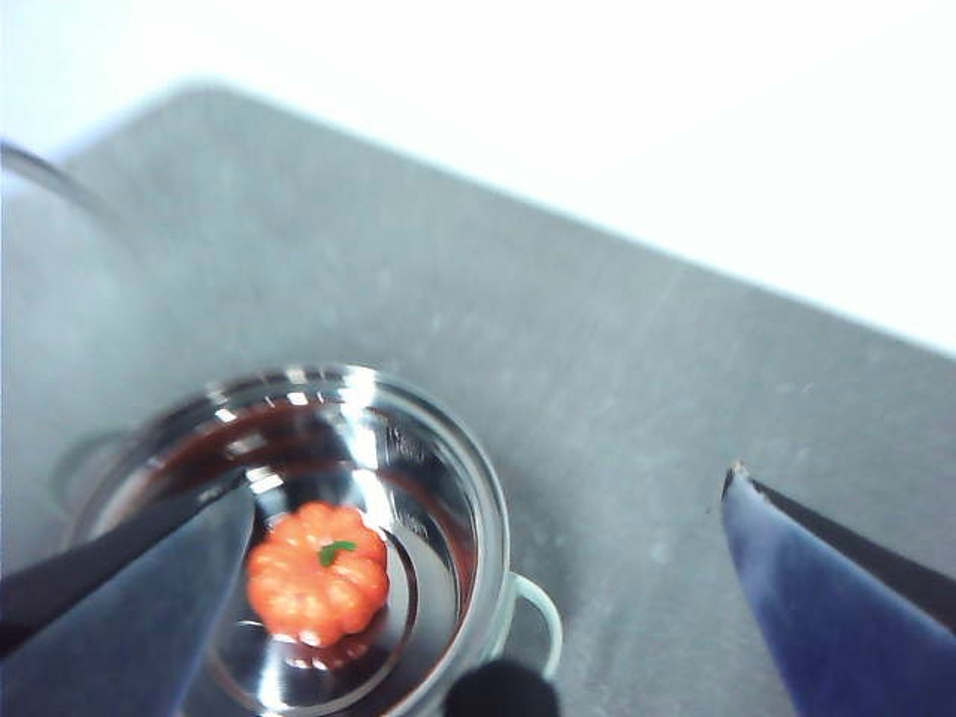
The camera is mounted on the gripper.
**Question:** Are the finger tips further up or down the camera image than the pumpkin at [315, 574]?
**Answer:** Up

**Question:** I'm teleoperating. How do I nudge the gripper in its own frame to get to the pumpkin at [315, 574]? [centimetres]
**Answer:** 9.5cm left, 17.3cm down, 18.7cm forward

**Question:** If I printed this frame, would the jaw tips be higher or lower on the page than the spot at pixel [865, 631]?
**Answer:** Higher

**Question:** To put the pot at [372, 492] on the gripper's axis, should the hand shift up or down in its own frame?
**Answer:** Down

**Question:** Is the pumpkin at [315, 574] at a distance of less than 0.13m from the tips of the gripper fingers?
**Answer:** No

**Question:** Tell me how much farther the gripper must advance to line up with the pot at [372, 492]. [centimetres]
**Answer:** 28.7cm

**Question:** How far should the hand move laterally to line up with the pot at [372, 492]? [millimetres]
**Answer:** 81mm left

